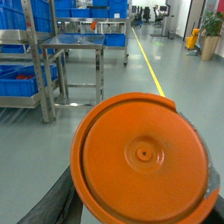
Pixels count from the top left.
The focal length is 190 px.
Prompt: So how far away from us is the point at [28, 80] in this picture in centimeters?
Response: approx. 159.9 centimetres

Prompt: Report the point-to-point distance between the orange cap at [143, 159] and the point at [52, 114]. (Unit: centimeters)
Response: approx. 199.5 centimetres

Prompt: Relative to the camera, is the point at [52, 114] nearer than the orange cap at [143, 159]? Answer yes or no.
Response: no

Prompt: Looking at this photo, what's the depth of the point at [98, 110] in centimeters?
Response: approx. 6.8 centimetres

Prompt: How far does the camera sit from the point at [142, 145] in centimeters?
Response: approx. 6.6 centimetres

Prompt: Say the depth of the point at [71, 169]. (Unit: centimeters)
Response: approx. 6.5 centimetres

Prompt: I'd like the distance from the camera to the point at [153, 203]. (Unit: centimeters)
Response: approx. 6.3 centimetres

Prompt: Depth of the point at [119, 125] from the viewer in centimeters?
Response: approx. 6.6 centimetres

